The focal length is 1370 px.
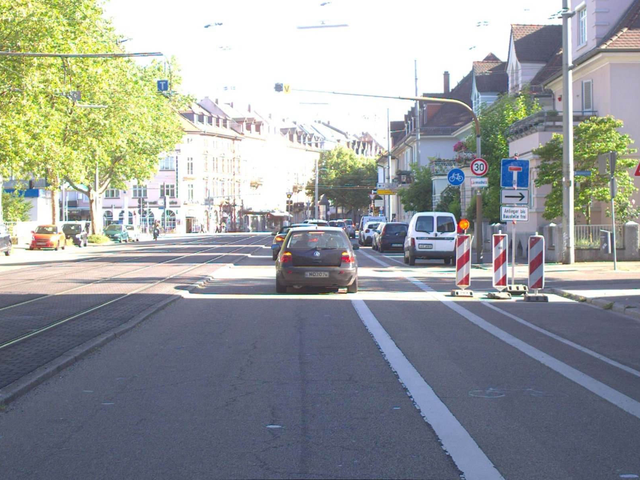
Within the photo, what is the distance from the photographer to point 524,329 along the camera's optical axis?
19.8 metres

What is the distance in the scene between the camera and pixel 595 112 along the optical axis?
49226 mm

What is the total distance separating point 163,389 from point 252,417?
1.96m

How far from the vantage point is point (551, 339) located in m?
18.3

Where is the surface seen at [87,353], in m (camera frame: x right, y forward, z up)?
(-2.50, 14.72, -1.21)

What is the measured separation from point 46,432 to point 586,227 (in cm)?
3942

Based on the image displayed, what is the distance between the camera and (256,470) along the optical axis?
8381mm

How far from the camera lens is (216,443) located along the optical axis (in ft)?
30.7

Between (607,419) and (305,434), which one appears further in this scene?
(607,419)

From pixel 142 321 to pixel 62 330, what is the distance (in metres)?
2.20

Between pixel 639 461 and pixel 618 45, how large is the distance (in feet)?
126

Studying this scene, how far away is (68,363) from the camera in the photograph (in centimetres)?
1379

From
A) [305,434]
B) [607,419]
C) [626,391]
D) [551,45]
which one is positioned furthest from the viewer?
[551,45]

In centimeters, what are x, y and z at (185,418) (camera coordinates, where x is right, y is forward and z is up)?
(-104, 1057, -137)

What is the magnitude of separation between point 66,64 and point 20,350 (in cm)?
3548

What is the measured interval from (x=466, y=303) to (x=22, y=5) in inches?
1122

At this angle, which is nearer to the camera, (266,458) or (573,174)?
(266,458)

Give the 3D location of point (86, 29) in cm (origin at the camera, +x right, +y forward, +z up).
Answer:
(-857, 5028, 768)

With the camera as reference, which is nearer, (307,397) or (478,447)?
(478,447)

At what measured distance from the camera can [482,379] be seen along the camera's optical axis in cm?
1339

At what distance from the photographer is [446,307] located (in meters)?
24.3

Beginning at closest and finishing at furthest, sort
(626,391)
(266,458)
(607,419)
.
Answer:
1. (266,458)
2. (607,419)
3. (626,391)

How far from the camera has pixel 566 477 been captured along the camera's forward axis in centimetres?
827
